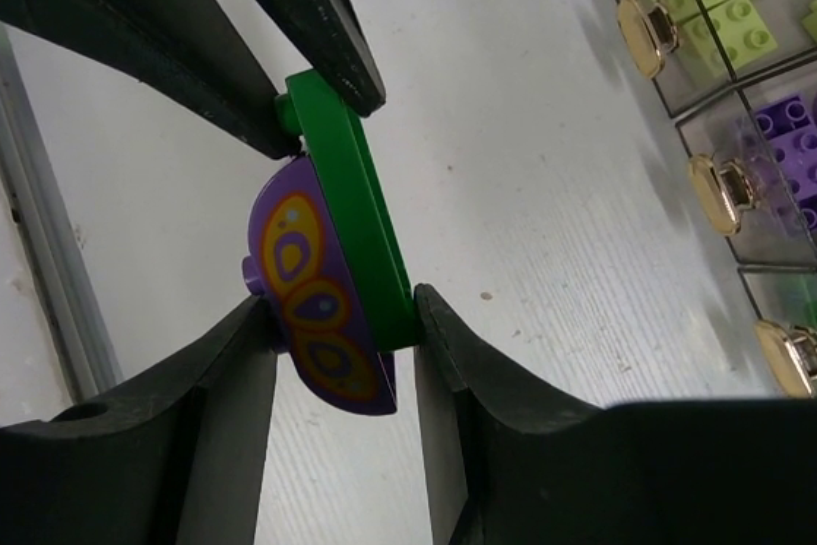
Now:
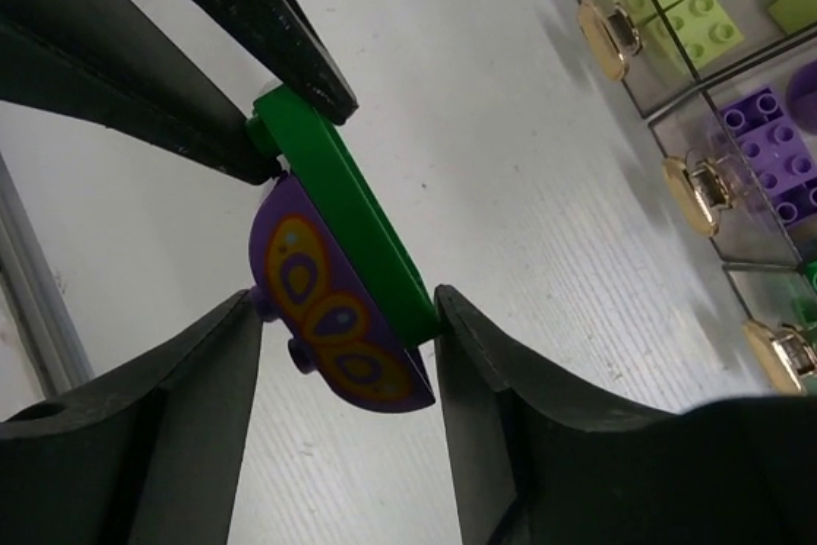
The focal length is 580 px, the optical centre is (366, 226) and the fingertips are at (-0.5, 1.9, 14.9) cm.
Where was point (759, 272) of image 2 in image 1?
[775, 274]
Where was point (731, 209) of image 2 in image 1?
[754, 210]
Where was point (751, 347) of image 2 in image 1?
[762, 348]
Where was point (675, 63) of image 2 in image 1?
[708, 64]
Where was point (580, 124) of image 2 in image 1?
[608, 120]
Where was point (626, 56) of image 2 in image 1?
[662, 52]
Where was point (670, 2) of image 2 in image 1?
[708, 4]
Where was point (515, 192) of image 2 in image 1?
[539, 181]
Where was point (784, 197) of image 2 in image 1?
[805, 204]
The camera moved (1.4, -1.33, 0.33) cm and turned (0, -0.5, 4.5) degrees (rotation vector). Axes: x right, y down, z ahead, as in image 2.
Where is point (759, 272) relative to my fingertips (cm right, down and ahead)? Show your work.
Match in image 1: (775, 274)
Lens distortion: small
Without the rotation = (775, 274) rotated by (0, 0.5, -4.5) degrees = (785, 242)
Shift in y = 242 - 272 = -30 px
Pixels from centre = 242 - 226 = 16 px
Depth = (focal length × move down - pixels from centre × move ahead) / shift = (580 × (-1.33) - 16 × 0.33) / (-30) = (-771.4 - 5.28) / (-30) = -776.68 / (-30) = 25.9 cm
Right of the camera ≈ 17.8 cm
Down from the camera ≈ 2.1 cm
Offset = (right, down, depth) - fingertips = (17.8, 2.1, 25.9) - (-0.5, 1.9, 14.9) = (18.3, 0.2, 11.0) cm
Between the fingers? no
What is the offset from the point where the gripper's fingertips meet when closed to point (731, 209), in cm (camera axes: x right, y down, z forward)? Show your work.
Match in image 1: (754, 210)
Lens distortion: small
Without the rotation = (754, 210) rotated by (0, 0.5, -4.5) degrees = (759, 179)
Shift in y = 179 - 209 = -30 px
Pixels from centre = 179 - 226 = -47 px
Depth = (focal length × move down - pixels from centre × move ahead) / shift = (580 × (-1.33) - (-47) × 0.33) / (-30) = (-771.4 - (-15.51)) / (-30) = -755.89 / (-30) = 25.2 cm
Right of the camera ≈ 16.1 cm
Down from the camera ≈ -0.7 cm
Offset = (right, down, depth) - fingertips = (16.1, -0.7, 25.2) - (-0.5, 1.9, 14.9) = (16.6, -2.6, 10.3) cm
Between the fingers? no
